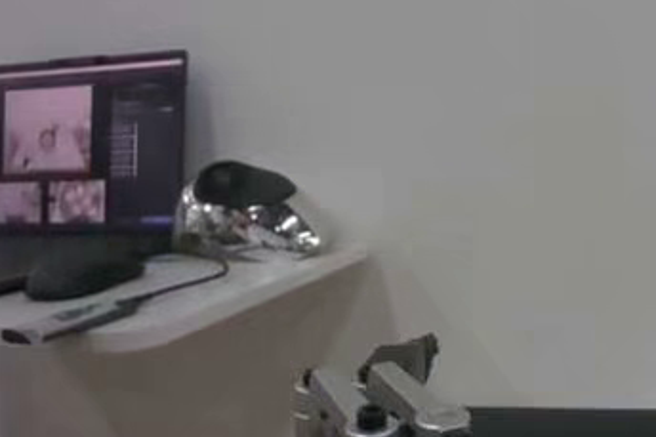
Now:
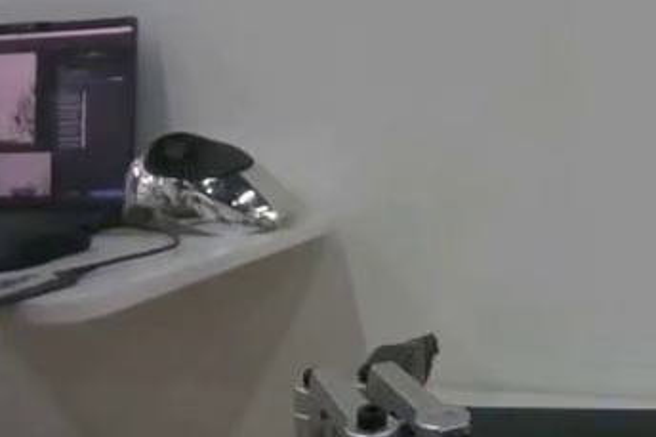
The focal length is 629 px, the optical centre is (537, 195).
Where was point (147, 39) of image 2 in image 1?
[196, 70]
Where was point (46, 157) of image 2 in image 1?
[100, 185]
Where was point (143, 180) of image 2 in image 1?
[193, 207]
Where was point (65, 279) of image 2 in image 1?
[126, 308]
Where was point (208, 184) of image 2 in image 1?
[253, 211]
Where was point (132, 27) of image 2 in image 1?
[182, 60]
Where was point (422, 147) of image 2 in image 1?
[460, 173]
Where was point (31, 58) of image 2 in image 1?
[87, 90]
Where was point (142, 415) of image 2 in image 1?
[188, 434]
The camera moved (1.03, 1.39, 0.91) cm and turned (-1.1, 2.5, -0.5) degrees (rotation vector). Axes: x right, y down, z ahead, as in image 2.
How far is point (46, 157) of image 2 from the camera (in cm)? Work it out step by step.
In image 1: (100, 185)
Lens distortion: too large to triangulate
Depth ≈ 81.5 cm
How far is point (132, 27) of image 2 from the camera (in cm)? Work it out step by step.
In image 1: (182, 60)
Lens distortion: small
With the camera's turn undone = (182, 60) rotated by (1.1, -2.5, 0.5) degrees = (144, 40)
Parallax in y = 40 - 27 = 13 px
Pixels from centre = 40 - 195 = -155 px
Depth = (focal length · move down - pixels from centre · move ahead) / parallax = (629 · 1.39 - (-155) · 0.91) / 13 = (874.31 - (-141.05)) / 13 = 1015.36 / 13 = 78.1 cm
